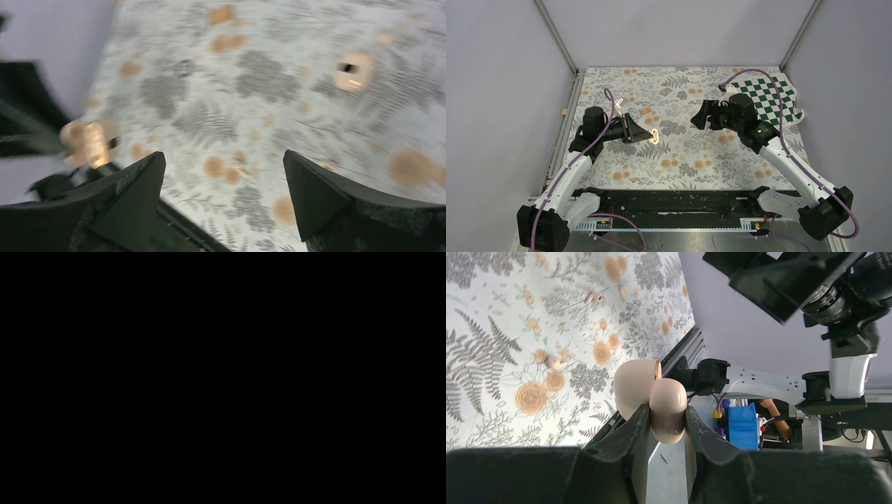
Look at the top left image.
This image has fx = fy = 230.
[request] how much do we shift the wrist sideways to center the fingers on the case seen at [86, 141]
A. 0.152 m to the left
B. 0.152 m to the right
[reply] A
